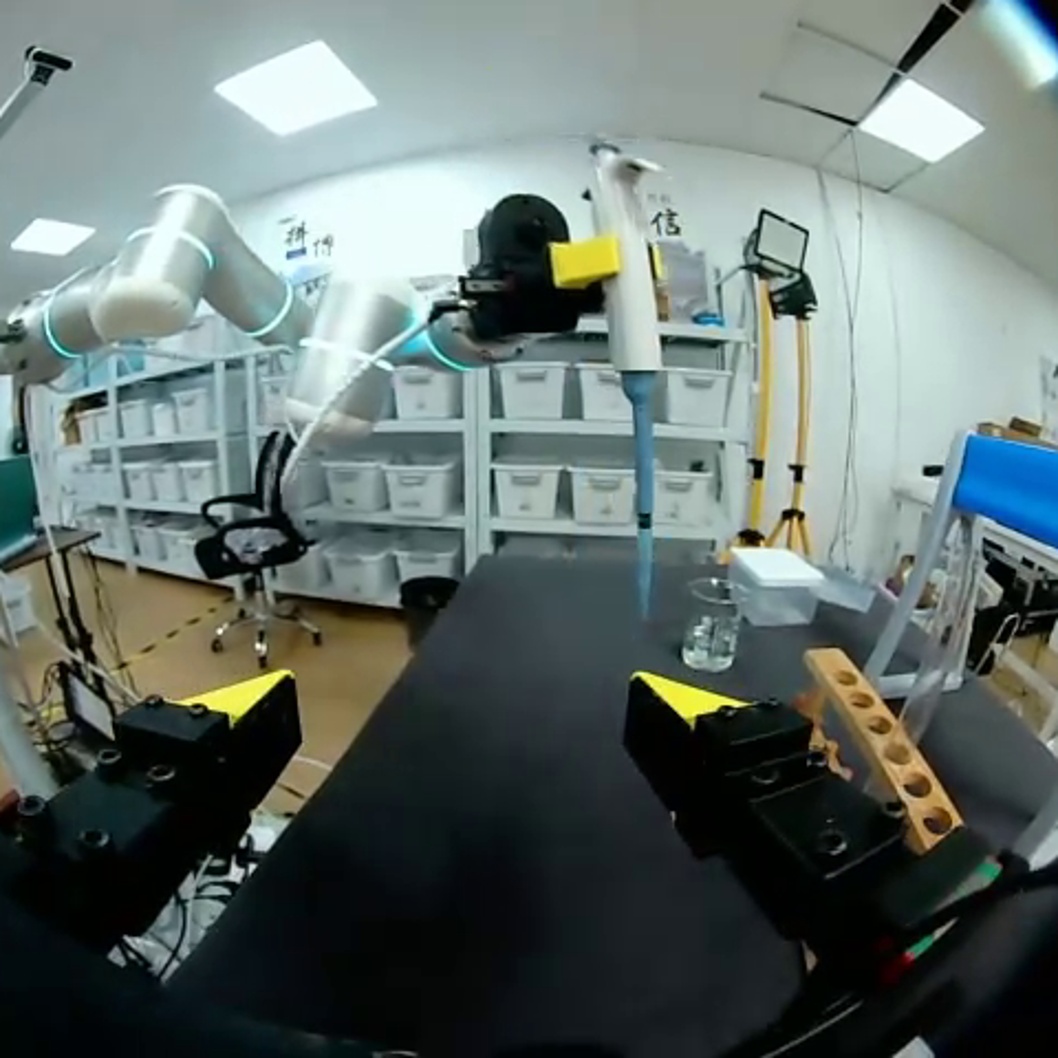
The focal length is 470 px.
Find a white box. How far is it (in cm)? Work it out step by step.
Pixel: (527, 483)
Edges: (497, 486), (557, 490)
Apparent size = sqrt((557 - 497)^2 + (490 - 486)^2) = 60 px
True size ≈ 24.7 cm
Distance from the camera = focal length * true size / apparent size = 470 * 24.7 / 60 = 193.5 cm
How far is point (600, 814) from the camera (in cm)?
25.5
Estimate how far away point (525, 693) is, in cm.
40.7
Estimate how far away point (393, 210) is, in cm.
226.9
